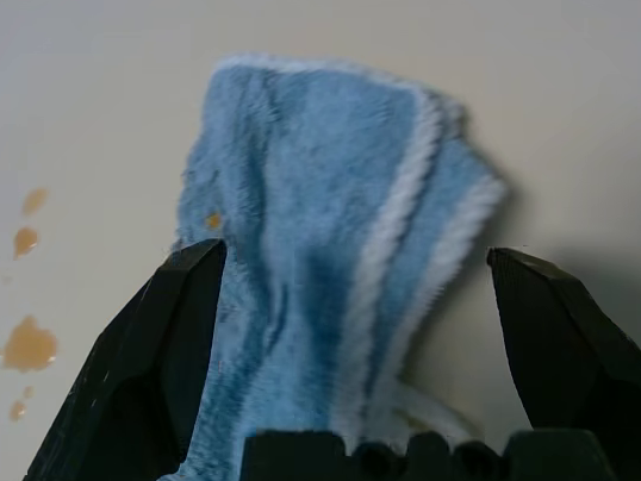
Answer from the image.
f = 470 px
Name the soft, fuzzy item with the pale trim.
A blue cloth
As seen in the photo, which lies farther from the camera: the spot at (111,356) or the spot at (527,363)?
The spot at (527,363)
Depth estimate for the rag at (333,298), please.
Approximately 6.3 inches
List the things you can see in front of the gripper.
A blue cloth with white edges and some orange-brown spills on a pale surface.
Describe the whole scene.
A crumpled blue cloth with white edging lies on a pale, smooth surface between two dark gripper fingers. Several orange-brown drops are spilled on the left, and there is a small orange spot on the cloth itself.
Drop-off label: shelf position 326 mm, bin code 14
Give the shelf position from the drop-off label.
326 mm
